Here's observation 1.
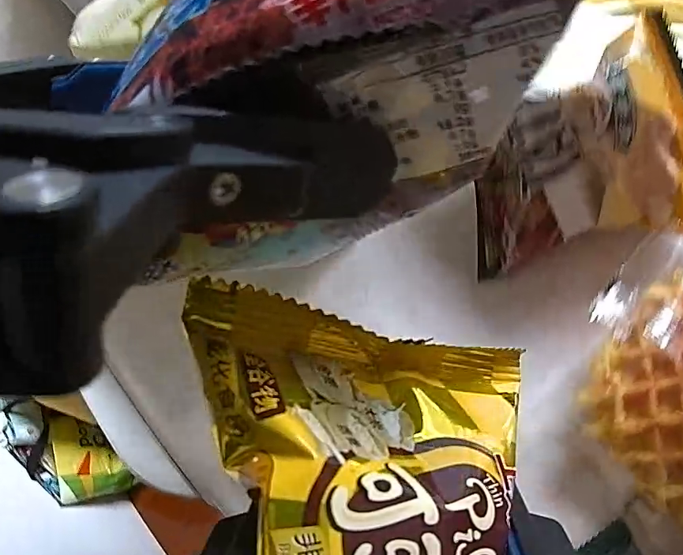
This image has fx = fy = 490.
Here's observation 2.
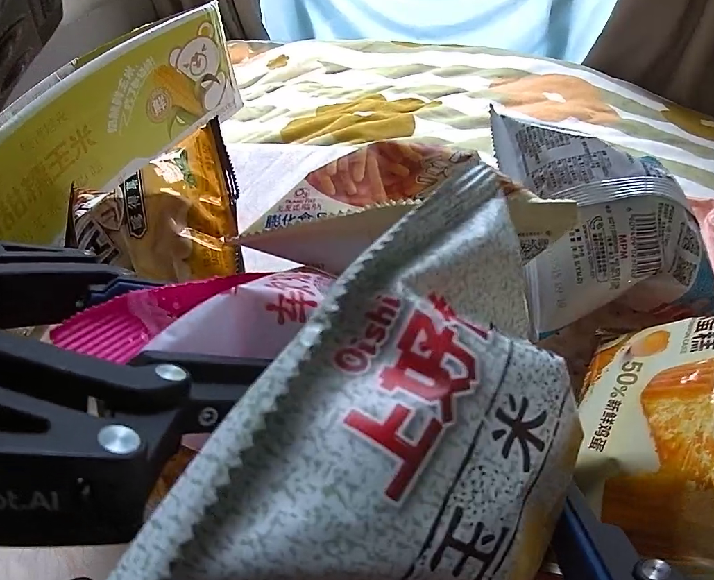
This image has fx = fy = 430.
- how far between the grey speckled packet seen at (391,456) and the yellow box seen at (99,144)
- about 297 millimetres
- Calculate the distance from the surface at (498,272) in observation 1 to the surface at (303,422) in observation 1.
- about 102 millimetres
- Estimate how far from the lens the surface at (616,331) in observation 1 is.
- about 133 millimetres
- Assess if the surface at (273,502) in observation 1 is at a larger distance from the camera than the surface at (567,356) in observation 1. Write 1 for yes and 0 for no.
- 0
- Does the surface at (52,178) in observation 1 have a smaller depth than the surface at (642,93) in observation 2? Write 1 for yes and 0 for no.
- 1
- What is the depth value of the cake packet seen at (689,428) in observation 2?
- about 77 millimetres
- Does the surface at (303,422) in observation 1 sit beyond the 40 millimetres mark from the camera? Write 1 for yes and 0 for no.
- 1
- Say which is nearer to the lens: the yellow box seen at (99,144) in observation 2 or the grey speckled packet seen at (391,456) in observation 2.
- the grey speckled packet
